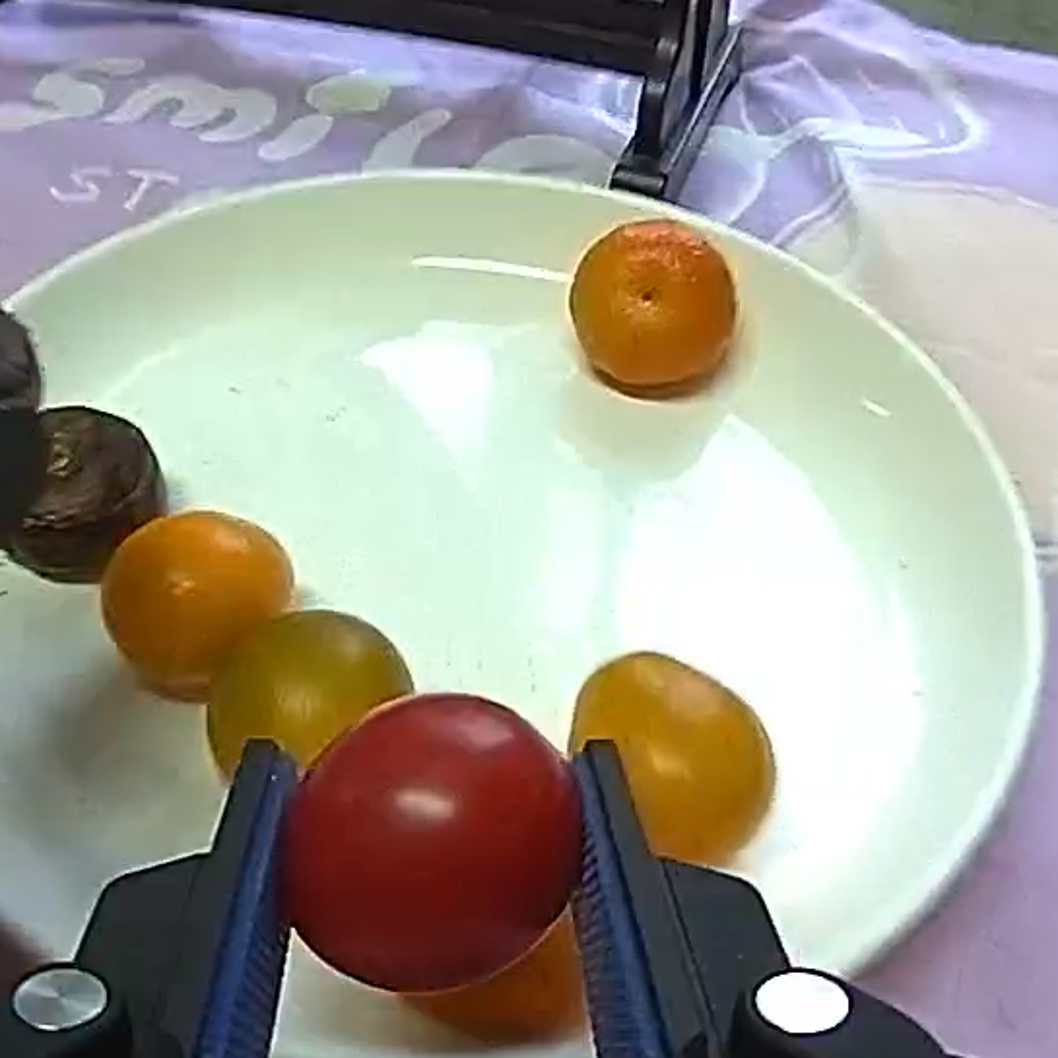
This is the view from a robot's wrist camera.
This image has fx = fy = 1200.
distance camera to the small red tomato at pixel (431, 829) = 10.2 centimetres.
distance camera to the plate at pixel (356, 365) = 32.1 centimetres.
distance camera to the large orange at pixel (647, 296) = 29.9 centimetres.
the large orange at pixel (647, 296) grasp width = 4.3 centimetres.
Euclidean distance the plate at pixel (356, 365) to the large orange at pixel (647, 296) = 8.0 centimetres.
